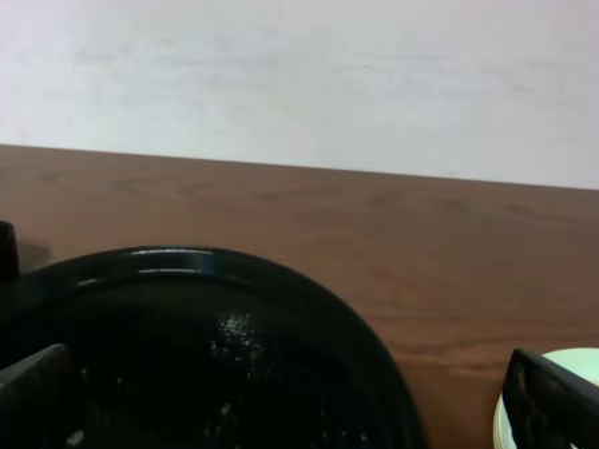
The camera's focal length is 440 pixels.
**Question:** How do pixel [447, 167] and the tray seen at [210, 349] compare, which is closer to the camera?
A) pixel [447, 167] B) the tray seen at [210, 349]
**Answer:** B

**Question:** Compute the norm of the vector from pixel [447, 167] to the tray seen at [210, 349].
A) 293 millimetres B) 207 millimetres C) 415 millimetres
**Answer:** C

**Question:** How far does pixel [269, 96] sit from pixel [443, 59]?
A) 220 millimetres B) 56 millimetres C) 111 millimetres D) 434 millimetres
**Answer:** A

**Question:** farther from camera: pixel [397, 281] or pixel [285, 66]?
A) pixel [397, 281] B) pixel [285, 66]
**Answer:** B

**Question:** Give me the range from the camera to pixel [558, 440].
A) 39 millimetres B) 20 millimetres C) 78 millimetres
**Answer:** C

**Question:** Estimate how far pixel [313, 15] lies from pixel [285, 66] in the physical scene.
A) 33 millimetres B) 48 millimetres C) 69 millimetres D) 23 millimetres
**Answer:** C

